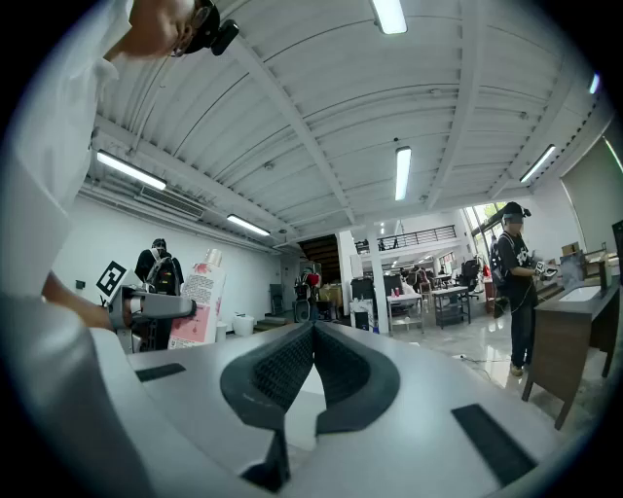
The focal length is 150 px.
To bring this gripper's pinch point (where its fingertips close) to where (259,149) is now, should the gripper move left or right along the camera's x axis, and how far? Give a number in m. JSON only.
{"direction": "left", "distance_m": 0.710}

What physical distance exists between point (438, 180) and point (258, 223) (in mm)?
4245

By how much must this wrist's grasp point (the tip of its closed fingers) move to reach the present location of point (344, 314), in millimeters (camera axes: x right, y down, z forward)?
(858, 1704, 3577)

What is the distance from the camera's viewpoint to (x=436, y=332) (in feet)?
7.184

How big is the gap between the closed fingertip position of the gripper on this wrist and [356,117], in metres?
2.078

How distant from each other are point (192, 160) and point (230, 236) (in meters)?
2.270

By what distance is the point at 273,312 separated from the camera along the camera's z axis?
497.3 cm

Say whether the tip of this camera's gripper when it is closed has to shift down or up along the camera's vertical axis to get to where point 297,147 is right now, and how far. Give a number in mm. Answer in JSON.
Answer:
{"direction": "up", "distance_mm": 1434}

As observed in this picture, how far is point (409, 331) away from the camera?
2.664 m

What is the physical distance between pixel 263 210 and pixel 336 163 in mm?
1893

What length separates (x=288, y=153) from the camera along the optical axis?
183.0cm

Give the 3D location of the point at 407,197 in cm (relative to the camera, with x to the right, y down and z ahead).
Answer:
(220.5, -118.9, 295.4)

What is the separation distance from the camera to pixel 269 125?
1.399 meters

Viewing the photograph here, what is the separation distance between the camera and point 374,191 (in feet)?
9.045

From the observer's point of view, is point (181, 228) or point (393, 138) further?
point (181, 228)

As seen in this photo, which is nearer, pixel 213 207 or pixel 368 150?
pixel 368 150

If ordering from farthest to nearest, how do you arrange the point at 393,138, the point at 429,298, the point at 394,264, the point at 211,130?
the point at 394,264 → the point at 429,298 → the point at 393,138 → the point at 211,130

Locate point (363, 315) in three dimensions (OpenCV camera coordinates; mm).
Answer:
(1075, 1397, 2829)

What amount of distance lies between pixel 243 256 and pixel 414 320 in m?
4.995

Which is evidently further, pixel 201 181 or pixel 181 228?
pixel 181 228

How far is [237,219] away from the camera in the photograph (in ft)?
9.061

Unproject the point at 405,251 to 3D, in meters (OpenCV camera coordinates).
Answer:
(4.200, 0.105, 5.970)

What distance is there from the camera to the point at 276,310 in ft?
16.660

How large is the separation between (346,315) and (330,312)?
42.6 cm

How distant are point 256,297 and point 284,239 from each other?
2.173 metres

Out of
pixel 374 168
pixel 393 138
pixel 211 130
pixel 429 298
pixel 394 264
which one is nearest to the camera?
pixel 211 130

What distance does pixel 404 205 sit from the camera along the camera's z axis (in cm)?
329.3
